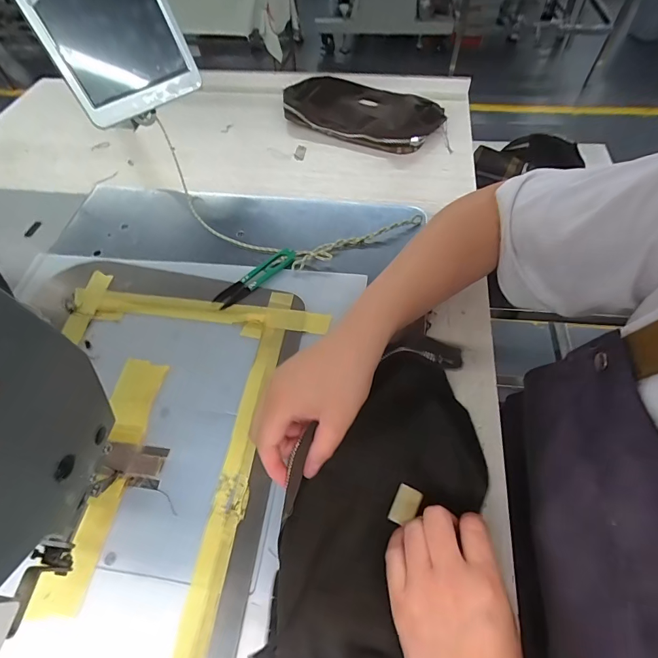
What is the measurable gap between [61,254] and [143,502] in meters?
0.330

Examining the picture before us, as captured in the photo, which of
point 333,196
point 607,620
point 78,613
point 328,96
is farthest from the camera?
point 328,96

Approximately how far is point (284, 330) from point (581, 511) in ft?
0.915

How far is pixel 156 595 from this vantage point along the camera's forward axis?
28.3cm

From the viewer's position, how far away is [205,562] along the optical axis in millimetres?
291

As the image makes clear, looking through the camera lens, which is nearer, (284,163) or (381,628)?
(381,628)

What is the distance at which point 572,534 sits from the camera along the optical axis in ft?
0.743

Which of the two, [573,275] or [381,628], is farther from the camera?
[573,275]

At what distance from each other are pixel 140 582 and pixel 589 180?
448mm

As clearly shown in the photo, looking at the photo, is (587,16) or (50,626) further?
(587,16)

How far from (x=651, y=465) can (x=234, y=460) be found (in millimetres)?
287

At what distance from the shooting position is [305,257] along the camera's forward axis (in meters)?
0.438

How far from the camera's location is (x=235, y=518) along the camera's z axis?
307 mm

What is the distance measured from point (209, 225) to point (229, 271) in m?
0.085

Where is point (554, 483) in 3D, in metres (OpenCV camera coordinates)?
(0.144, 0.098, 0.246)

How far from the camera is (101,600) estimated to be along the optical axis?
0.931 feet

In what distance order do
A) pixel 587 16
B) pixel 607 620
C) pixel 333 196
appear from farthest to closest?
pixel 587 16, pixel 333 196, pixel 607 620

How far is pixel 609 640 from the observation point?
0.628ft

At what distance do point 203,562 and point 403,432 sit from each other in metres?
0.184

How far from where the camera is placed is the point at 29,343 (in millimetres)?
169

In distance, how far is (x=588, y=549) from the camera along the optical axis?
0.217 metres

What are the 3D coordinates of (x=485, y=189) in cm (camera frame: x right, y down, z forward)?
(15.1, -13.5, 37.2)

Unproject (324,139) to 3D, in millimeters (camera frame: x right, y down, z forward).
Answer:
(-7, -297, 605)
